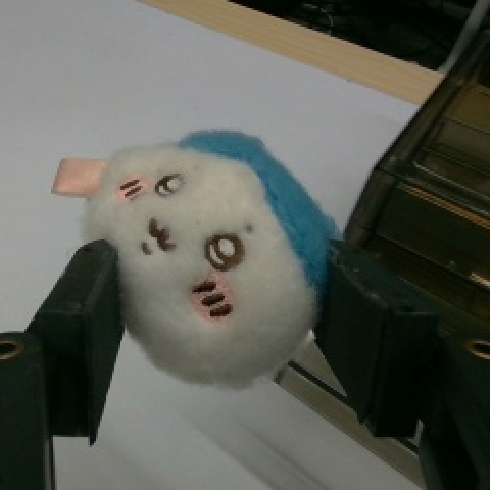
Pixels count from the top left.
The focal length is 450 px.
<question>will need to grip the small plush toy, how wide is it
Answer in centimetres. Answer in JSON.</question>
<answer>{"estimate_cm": 3.8}</answer>
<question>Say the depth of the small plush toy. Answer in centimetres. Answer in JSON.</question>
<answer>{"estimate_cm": 7.4}</answer>
